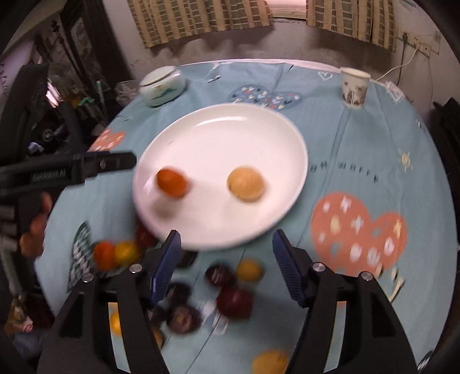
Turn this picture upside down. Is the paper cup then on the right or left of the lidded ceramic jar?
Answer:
Left
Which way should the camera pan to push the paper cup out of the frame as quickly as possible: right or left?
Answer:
Left
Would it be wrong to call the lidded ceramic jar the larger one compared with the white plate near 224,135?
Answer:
Yes
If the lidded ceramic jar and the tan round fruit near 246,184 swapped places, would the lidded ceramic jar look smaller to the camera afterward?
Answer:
No
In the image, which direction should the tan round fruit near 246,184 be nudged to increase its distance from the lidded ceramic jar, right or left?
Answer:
Right
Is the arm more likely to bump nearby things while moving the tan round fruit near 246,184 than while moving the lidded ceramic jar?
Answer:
No
